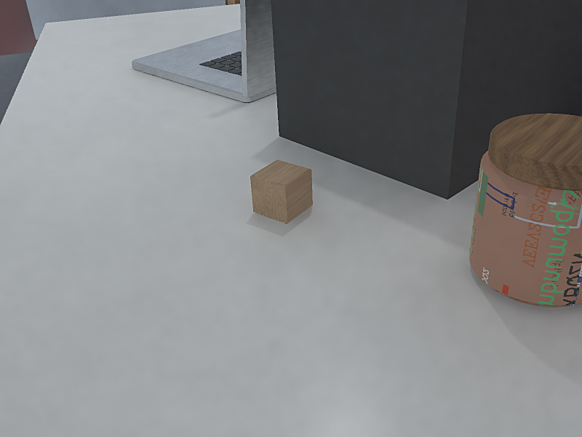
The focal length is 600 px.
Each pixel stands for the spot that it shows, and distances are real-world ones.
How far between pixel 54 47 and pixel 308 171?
675 mm

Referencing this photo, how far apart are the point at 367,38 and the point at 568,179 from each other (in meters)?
0.219

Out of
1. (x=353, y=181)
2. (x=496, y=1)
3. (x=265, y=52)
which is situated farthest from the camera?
(x=265, y=52)

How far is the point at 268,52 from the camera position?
2.256 feet

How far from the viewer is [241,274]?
16.15 inches

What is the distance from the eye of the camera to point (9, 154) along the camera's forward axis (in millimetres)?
606

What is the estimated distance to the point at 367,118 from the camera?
0.514 metres

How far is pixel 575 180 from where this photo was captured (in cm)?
32.0

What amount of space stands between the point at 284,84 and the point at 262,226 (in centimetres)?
17.6

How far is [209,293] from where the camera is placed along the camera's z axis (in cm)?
39.5

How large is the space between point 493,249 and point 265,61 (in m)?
0.410

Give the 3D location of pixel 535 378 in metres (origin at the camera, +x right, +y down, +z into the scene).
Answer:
(0.129, 0.085, 0.319)

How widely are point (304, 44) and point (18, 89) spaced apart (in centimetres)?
44.4

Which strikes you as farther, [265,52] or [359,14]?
[265,52]

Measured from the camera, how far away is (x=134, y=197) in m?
0.515

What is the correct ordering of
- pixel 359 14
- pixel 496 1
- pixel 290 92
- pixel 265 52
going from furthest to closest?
pixel 265 52 > pixel 290 92 > pixel 359 14 > pixel 496 1

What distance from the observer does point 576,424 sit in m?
0.292

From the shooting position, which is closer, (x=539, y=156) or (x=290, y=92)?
(x=539, y=156)

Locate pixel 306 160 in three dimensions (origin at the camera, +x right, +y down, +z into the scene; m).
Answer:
(0.015, -0.054, 0.561)

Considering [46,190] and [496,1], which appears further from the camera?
[46,190]

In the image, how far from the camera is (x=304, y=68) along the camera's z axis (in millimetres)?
546

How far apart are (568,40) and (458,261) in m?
0.265

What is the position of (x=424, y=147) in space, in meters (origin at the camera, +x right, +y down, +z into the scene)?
(0.107, -0.057, 0.481)
